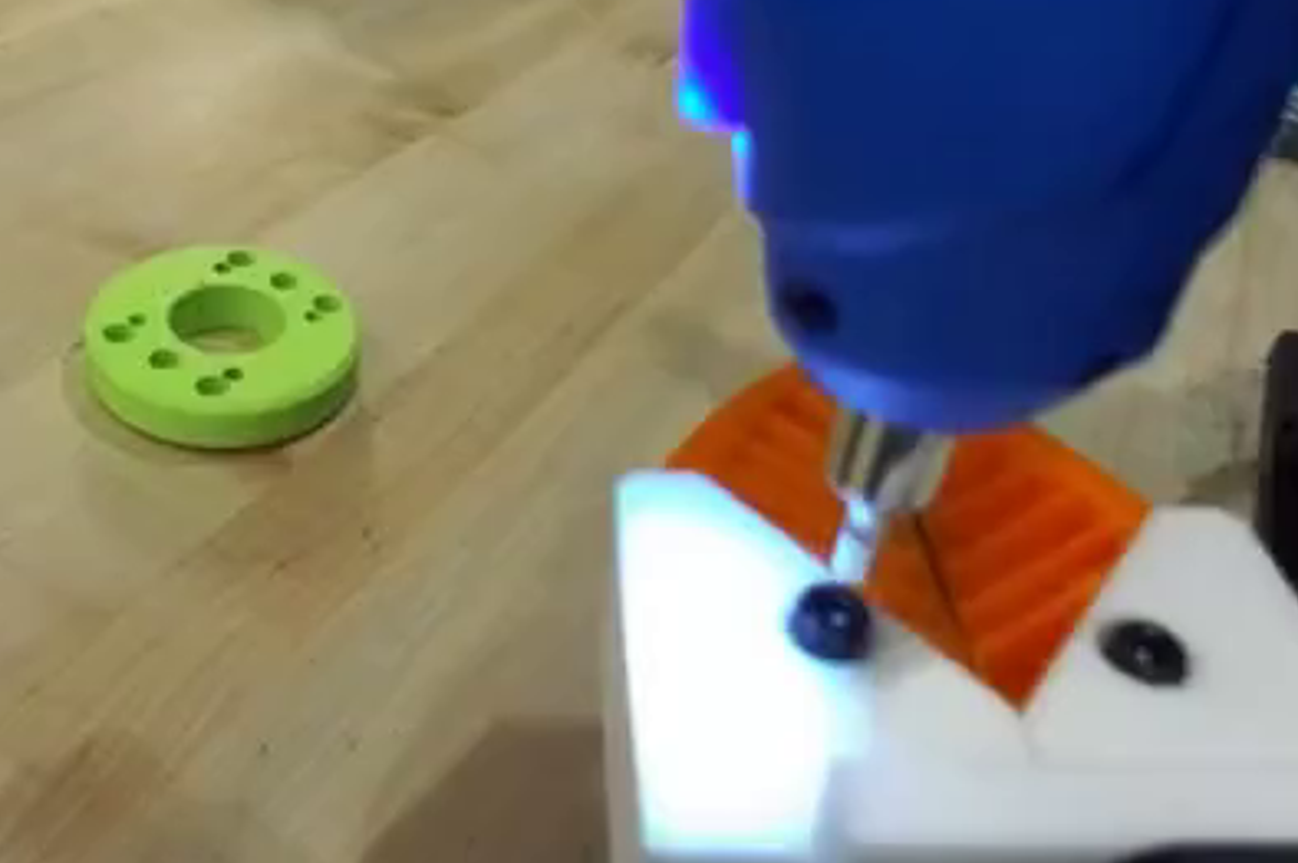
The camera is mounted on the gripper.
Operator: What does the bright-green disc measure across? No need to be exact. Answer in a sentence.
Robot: To grasp the bright-green disc, the gripper must open about 85mm.
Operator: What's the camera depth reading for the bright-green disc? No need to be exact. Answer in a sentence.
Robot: The distance from the camera to the bright-green disc is 418mm.
